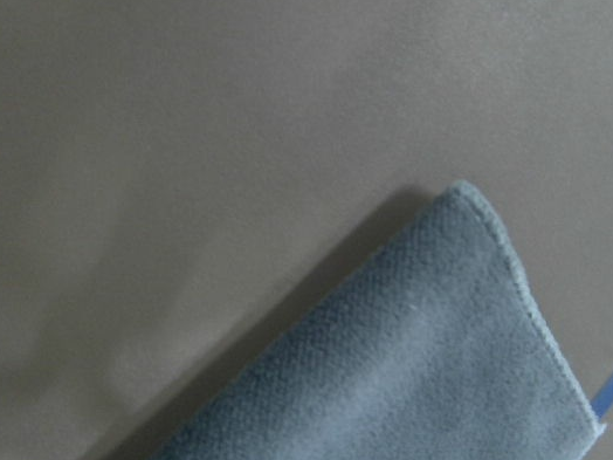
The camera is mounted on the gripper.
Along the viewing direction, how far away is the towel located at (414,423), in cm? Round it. 17 cm.
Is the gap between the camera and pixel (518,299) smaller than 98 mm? Nope.
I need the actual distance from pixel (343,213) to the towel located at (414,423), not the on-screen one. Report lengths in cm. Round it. 7 cm.
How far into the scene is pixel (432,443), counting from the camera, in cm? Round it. 18 cm.
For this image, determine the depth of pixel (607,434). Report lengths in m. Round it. 0.21 m.
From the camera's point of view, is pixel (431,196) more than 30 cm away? Nope.
